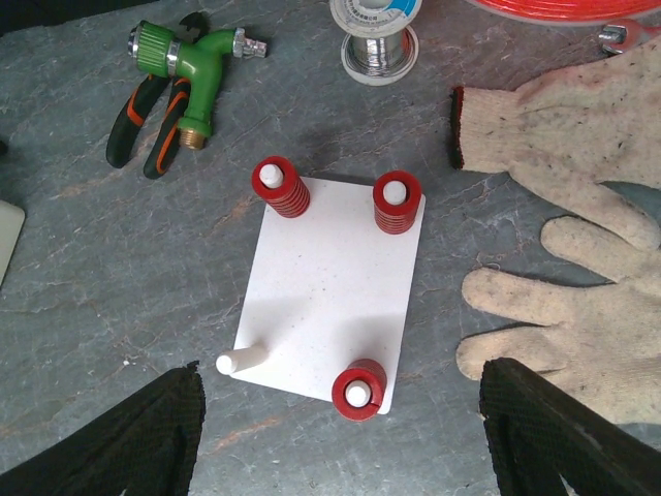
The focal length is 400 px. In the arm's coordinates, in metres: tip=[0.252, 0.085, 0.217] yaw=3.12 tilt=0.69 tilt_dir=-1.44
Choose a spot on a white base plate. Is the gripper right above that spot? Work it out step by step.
White base plate: at (326, 302)
Going straight down, the gripper lands at: (368, 349)
Error right in the image: about -0.030 m
Error up in the image: about 0.033 m
Image right, in the arm's axes = (cos(yaw), sin(yaw)) = (cos(3.12), sin(3.12)) = (-1.000, 0.022)
Image up, in the arm's axes = (-sin(yaw), cos(yaw)) = (-0.022, -1.000)
Move = error right * image right + error up * image up = -0.030 * (-1.000, 0.022) + 0.033 * (-0.022, -1.000) = (0.029, -0.034) m
Goal = tip + move = (0.252, 0.085) + (0.029, -0.034) = (0.281, 0.051) m
Length of the move = sqrt(0.029^2 + (-0.034)^2) = 0.045 m
Lined up (within 0.02 m)? 0.045 >= 0.02, so no
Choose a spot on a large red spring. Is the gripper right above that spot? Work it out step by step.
Large red spring: at (279, 185)
Going straight down, the gripper lands at: (368, 349)
Error right in the image: about -0.052 m
Error up in the image: about 0.105 m
Image right, in the arm's axes = (cos(yaw), sin(yaw)) = (cos(3.12), sin(3.12)) = (-1.000, 0.022)
Image up, in the arm's axes = (-sin(yaw), cos(yaw)) = (-0.022, -1.000)
Move = error right * image right + error up * image up = -0.052 * (-1.000, 0.022) + 0.105 * (-0.022, -1.000) = (0.050, -0.106) m
Goal = tip + move = (0.252, 0.085) + (0.050, -0.106) = (0.302, -0.021) m
Length of the move = sqrt(0.050^2 + (-0.106)^2) = 0.117 m
Lined up (within 0.02 m)? 0.117 >= 0.02, so no
